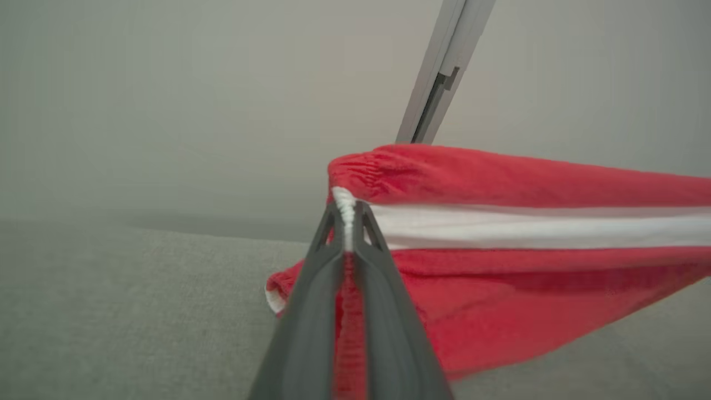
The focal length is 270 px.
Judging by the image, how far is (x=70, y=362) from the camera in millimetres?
145

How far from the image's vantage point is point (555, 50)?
37.4 cm

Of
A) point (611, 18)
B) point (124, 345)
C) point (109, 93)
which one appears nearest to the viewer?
point (124, 345)

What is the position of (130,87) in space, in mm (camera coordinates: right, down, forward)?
(-335, -156, 394)

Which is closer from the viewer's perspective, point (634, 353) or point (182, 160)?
point (634, 353)

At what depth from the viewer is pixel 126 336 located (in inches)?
6.46

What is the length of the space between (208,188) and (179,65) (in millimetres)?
214

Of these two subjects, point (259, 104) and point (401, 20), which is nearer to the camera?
point (401, 20)

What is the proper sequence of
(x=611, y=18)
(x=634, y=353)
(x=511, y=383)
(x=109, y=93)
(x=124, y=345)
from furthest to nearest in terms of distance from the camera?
1. (x=109, y=93)
2. (x=611, y=18)
3. (x=634, y=353)
4. (x=511, y=383)
5. (x=124, y=345)

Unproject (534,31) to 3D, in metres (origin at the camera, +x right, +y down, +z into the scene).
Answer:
(0.248, -0.220, 0.362)

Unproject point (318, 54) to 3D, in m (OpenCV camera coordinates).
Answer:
(-0.049, -0.191, 0.375)

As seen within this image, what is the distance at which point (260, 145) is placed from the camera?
455mm

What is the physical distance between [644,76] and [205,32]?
64.7cm

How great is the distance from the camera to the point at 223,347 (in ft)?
0.561

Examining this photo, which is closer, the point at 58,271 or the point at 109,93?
the point at 58,271

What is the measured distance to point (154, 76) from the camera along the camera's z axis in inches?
15.22

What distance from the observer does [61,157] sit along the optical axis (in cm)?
46.1

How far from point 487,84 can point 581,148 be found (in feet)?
0.732

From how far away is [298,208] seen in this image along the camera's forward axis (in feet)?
1.758

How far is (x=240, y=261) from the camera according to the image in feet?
0.771

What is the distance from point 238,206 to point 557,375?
519mm

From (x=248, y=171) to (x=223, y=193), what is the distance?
76 millimetres

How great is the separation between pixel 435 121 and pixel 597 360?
1.142ft
